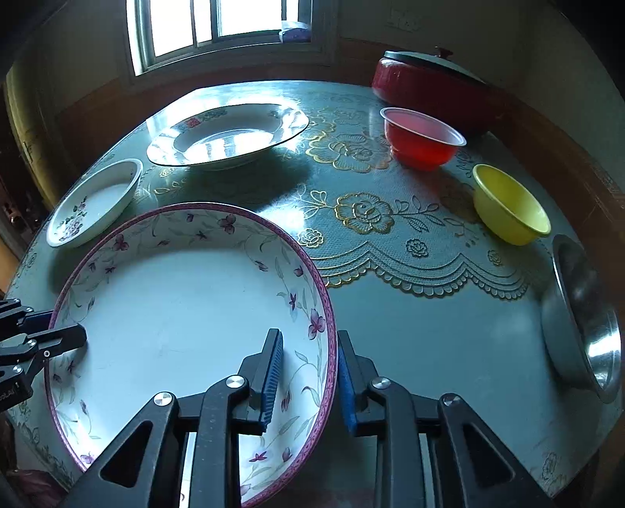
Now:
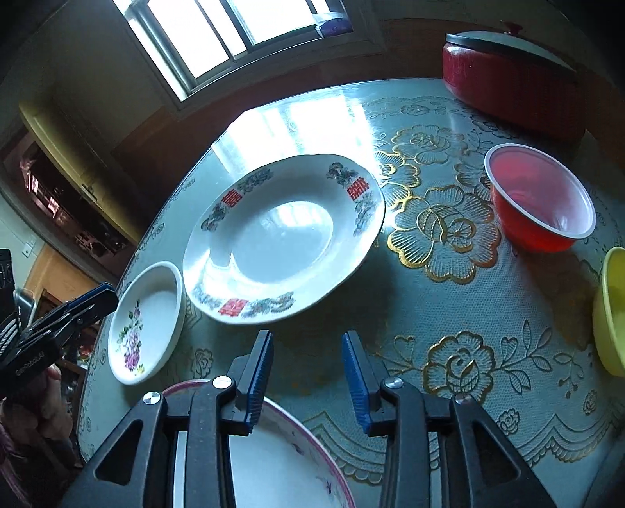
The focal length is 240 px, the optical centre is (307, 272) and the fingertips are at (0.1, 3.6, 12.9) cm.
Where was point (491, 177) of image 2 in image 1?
[385, 118]
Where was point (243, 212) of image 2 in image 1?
[199, 133]
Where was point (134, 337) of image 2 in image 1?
[75, 223]
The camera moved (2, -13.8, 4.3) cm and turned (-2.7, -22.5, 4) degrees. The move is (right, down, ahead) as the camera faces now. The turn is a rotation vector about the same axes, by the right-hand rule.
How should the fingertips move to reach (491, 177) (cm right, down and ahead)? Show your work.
Match in image 1: (385, 118)
Lens distortion: too large to triangulate
Depth ≈ 13.0 cm
Right of the camera ≈ 13.8 cm
Down from the camera ≈ -7.1 cm
From the fingertips = (right, down, depth) − fingertips = (13.8, -7.1, 13.0) − (0.1, 3.6, 12.9) = (13.7, -10.7, 0.1) cm
Would closing now pinch that exact spot? no
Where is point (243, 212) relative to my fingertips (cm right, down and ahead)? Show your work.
Match in image 1: (199, 133)
Lens distortion: too large to triangulate
Depth ≈ 26.3 cm
Right of the camera ≈ -7.3 cm
Down from the camera ≈ -6.9 cm
From the fingertips = (right, down, depth) − fingertips = (-7.3, -6.9, 26.3) − (0.1, 3.6, 12.9) = (-7.4, -10.5, 13.4) cm
Would closing now pinch that exact spot? no
